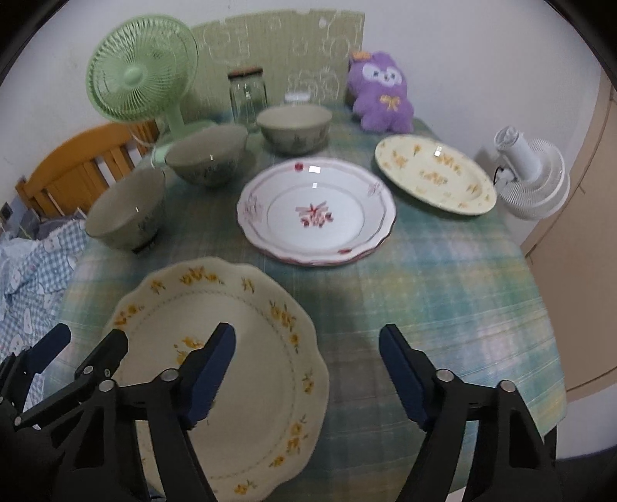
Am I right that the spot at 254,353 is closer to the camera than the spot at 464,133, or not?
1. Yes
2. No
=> 1. Yes
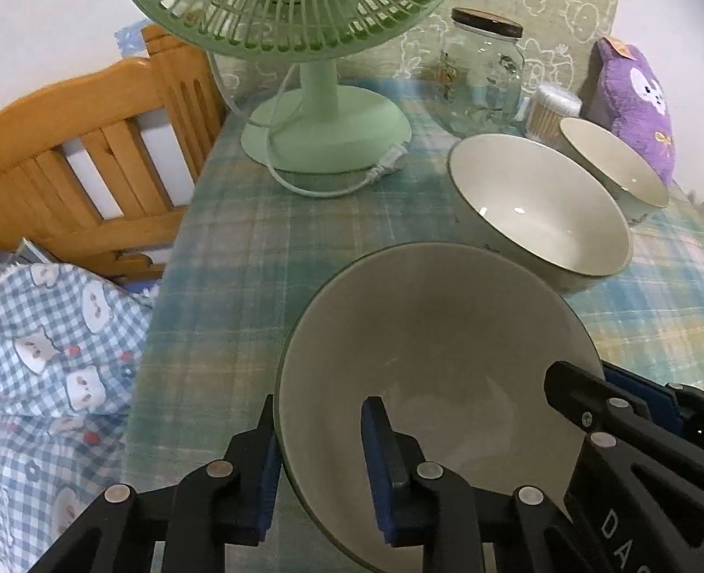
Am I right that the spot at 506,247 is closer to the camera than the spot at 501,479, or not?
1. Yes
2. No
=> 2. No
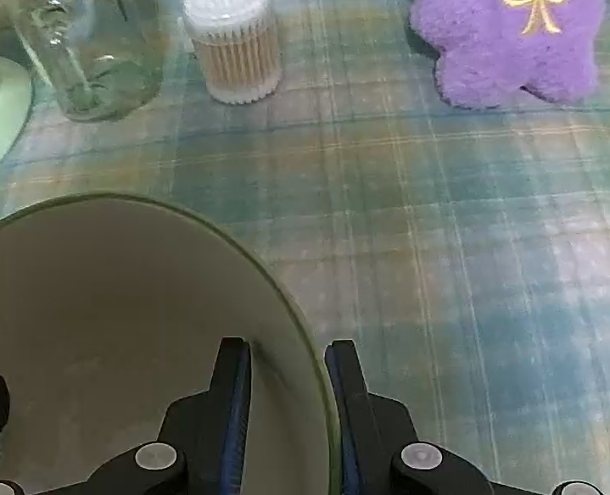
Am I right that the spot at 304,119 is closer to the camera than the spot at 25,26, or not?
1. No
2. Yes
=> 1. No
